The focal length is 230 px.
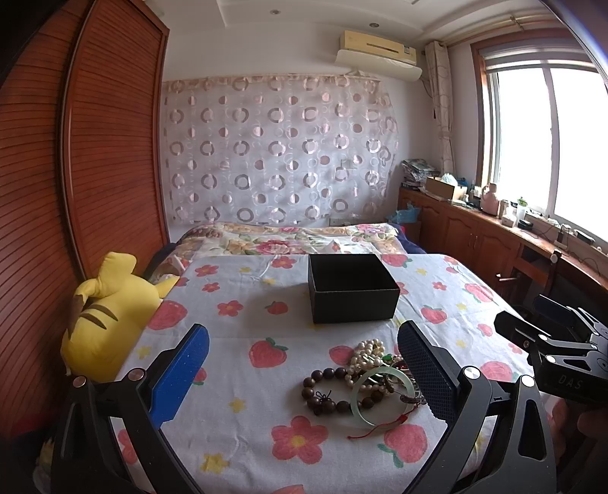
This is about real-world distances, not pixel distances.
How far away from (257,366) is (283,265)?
0.898ft

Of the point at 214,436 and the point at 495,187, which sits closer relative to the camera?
the point at 214,436

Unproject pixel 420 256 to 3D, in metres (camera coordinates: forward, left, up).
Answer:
(0.564, -0.306, 0.006)

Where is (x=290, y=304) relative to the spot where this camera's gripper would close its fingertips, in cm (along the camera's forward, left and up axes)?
(25.1, 2.2, -4.1)

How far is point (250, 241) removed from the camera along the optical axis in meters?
1.329

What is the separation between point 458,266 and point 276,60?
223.9 cm

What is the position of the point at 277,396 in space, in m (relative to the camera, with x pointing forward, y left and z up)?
(0.223, 0.028, -0.150)

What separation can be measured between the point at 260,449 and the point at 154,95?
1478mm

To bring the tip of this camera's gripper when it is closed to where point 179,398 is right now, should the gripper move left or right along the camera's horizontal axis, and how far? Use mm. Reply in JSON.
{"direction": "left", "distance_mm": 49}

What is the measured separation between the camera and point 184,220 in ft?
6.873

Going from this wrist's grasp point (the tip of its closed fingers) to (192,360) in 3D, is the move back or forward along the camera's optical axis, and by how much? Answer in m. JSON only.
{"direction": "back", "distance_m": 0.042}

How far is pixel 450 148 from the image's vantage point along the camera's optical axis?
1.758 m

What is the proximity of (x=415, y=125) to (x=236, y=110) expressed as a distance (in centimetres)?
180.0

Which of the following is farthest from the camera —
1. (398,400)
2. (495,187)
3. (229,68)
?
(229,68)

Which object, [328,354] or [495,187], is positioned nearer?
[328,354]

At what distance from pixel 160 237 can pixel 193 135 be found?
1.197 meters

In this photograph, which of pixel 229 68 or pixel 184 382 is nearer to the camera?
pixel 184 382

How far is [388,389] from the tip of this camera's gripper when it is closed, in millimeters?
168

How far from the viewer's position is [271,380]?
24.2 centimetres

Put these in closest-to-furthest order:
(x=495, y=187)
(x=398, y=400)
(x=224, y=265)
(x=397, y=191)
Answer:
(x=398, y=400) < (x=224, y=265) < (x=495, y=187) < (x=397, y=191)

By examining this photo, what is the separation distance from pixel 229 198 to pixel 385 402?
2164 mm

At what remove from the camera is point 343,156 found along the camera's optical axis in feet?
6.755

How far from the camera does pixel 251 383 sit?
23.6 cm

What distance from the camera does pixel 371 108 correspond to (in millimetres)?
1871

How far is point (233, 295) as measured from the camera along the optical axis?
1.307ft

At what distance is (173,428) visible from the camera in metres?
0.165

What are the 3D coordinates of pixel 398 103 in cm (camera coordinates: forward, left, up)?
(186.6, -97.3, 158.9)
